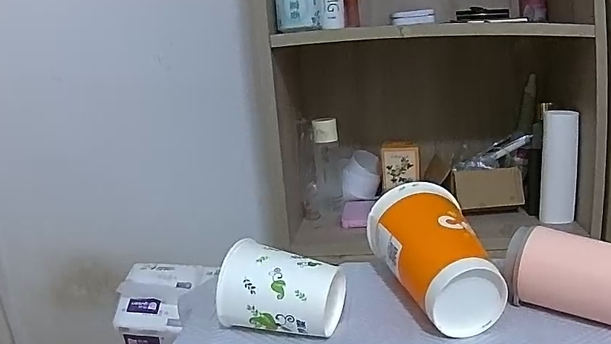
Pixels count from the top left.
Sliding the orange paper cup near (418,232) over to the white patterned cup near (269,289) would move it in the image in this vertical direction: down.
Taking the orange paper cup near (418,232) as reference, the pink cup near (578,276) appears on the right side in the photo.
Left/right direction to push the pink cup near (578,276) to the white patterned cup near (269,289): left.
